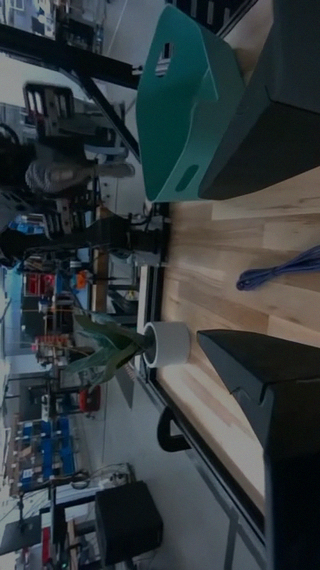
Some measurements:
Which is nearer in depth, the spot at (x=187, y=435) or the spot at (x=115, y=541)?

That's the spot at (x=187, y=435).

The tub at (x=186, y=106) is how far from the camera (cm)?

The depth is 57.1 cm.

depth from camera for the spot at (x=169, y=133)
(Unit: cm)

Approximately 56.3 cm.

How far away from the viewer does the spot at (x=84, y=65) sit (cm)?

Maybe 59.6 cm.

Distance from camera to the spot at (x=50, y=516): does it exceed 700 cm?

No.

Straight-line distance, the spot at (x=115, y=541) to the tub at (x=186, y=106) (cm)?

Just about 340.2 cm.

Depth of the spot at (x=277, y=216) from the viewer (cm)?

Depth: 38.7 cm.

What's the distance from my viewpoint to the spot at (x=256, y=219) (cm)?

Depth: 42.5 cm.

